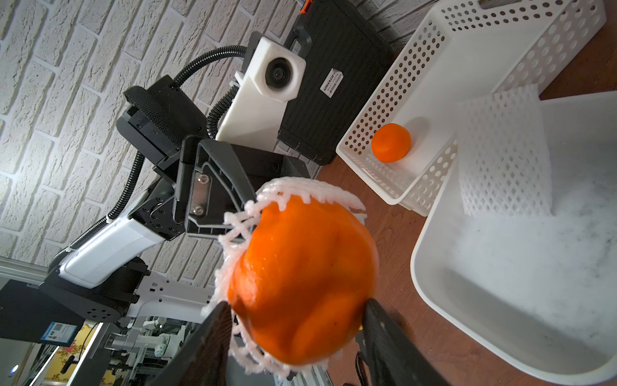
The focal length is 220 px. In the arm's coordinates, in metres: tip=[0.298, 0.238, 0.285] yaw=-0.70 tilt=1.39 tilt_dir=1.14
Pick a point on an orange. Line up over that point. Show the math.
Orange: pixel (303, 282)
Spot straight below the gripper: (505, 367)
Gap right in the image ≈ 0.017 m (as if seen from straight overhead; perspective puts the point's pixel left of the landing spot)
Gap up in the image ≈ 0.004 m
Image right, in the arm's axes = (cos(yaw), sin(yaw)) = (cos(-0.70), sin(-0.70)) = (0.765, -0.644)
Image up, in the arm's axes = (-sin(yaw), cos(yaw)) = (0.644, 0.765)
Move = gap right * image right + gap up * image up = 0.017 * (0.765, -0.644) + 0.004 * (0.644, 0.765) = (0.016, -0.008) m
Goal = tip + move = (0.298, 0.238) + (0.016, -0.008) = (0.314, 0.230) m
Length of the move = sqrt(0.016^2 + (-0.008)^2) = 0.018 m
Lined up before moving (within 0.02 m)? 0.018 < 0.02, so yes
